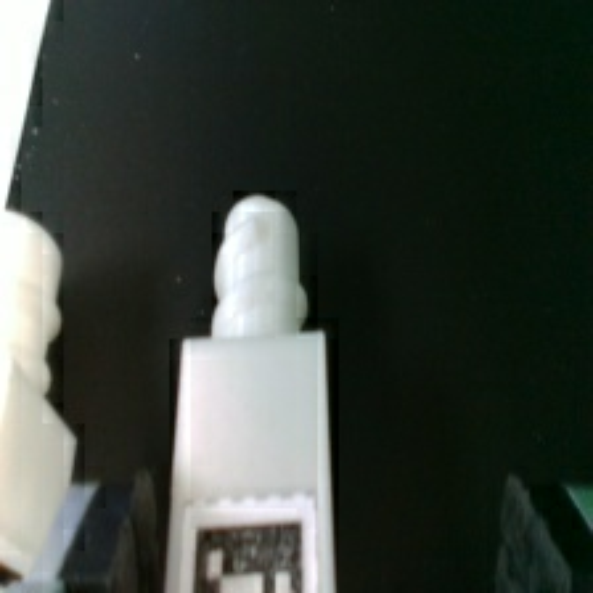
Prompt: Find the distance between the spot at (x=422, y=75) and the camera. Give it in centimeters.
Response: 15.2 centimeters

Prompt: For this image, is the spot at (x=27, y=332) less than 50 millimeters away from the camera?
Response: no

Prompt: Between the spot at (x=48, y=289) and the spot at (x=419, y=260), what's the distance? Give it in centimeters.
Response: 10.4 centimeters

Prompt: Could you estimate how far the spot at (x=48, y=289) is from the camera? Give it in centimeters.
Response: 10.8 centimeters

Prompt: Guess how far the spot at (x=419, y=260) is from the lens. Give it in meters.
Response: 0.129 meters

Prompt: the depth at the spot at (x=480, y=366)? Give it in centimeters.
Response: 11.9 centimeters

